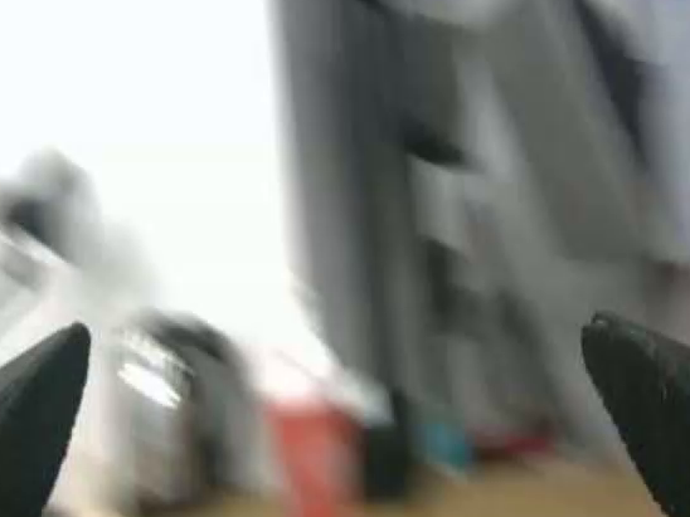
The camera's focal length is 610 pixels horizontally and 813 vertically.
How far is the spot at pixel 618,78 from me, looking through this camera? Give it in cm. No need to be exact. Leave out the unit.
175
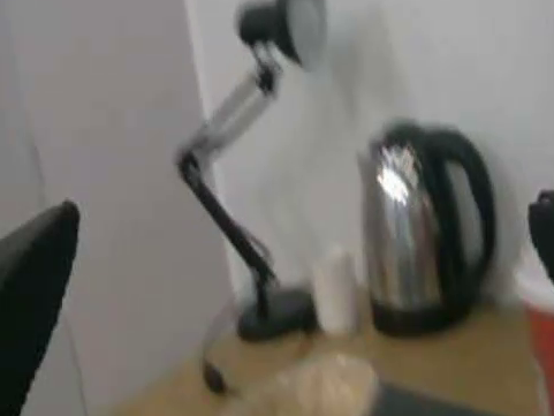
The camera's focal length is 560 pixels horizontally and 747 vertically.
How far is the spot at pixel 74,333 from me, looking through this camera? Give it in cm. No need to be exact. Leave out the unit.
120
